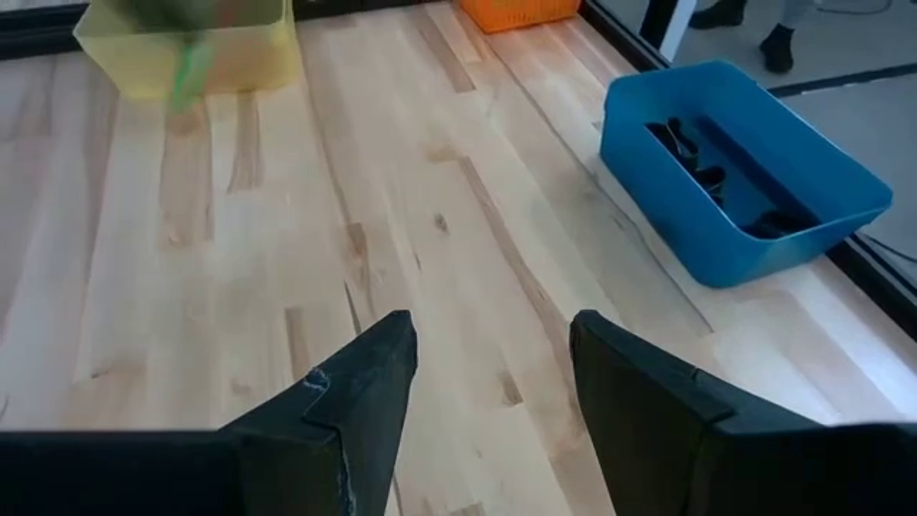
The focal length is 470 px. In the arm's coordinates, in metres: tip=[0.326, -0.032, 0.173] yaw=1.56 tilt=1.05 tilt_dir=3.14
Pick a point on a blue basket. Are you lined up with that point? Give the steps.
Blue basket: at (788, 166)
Where the gripper would land if it went straight down: (479, 504)
Offset right in the image ≈ 0.255 m
Offset up in the image ≈ 0.237 m
Image right, in the arm's axes = (cos(yaw), sin(yaw)) = (cos(1.56), sin(1.56)) = (0.011, 1.000)
Image up, in the arm's axes = (-sin(yaw), cos(yaw)) = (-1.000, 0.011)
Move = offset right × image right + offset up × image up = 0.255 × (0.011, 1.000) + 0.237 × (-1.000, 0.011) = (-0.234, 0.258) m
New position = tip + move = (0.326, -0.032) + (-0.234, 0.258) = (0.092, 0.226) m
Distance to move = √((-0.234)² + 0.258²) = 0.348 m
Lined up (within 0.02 m)? 0.348 ≥ 0.02, so no
